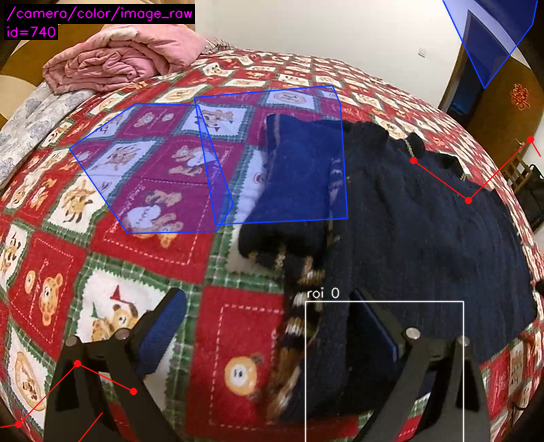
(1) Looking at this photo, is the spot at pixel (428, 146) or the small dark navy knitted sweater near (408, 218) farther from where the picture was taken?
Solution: The farther one is the spot at pixel (428, 146).
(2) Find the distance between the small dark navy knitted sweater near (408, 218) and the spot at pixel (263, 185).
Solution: It comes to 0.124m.
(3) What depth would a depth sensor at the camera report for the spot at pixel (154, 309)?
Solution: 0.082m from the camera.
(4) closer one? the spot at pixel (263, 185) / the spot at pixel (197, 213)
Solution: The spot at pixel (197, 213) is in front.
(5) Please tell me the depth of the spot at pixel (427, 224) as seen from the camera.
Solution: Roughly 0.141m.
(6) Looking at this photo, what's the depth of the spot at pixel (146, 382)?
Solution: About 0.076m from the camera.
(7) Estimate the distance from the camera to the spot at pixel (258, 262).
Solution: About 0.114m.
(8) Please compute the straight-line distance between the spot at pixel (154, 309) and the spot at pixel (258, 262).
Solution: Approximately 0.061m.
